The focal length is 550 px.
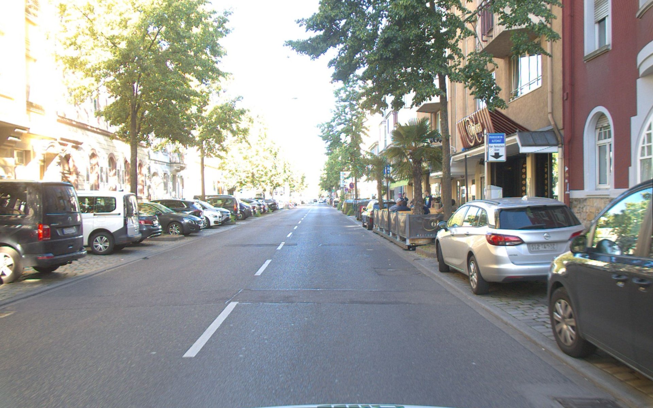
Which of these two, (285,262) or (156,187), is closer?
(285,262)

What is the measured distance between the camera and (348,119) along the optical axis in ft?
166

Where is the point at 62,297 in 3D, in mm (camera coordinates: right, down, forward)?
(-4505, 1547, 9195)

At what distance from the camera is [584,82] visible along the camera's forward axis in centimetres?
1525

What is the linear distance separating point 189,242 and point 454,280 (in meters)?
12.8

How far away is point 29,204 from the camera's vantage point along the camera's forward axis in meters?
10.6

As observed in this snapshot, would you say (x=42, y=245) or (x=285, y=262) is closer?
(x=42, y=245)

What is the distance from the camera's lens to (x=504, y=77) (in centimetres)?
2163

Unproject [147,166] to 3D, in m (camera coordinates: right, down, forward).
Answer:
(-13.19, -2.32, 39.20)

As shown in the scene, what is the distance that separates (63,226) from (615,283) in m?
10.4

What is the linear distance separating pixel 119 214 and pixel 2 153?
8.72m

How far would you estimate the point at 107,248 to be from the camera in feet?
52.9

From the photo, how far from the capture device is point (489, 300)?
8349 millimetres

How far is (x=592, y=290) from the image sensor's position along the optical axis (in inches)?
193

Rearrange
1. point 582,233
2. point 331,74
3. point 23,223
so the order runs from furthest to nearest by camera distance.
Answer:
point 331,74 → point 23,223 → point 582,233

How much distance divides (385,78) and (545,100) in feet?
18.2

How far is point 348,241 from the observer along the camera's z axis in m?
19.5

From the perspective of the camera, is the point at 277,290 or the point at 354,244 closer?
the point at 277,290

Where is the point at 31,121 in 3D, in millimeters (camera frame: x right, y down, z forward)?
(-11981, -3003, 21916)

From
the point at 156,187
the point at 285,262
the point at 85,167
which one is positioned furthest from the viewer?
the point at 156,187

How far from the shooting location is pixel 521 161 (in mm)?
23847

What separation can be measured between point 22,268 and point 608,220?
10.3 m

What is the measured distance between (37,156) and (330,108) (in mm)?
30666
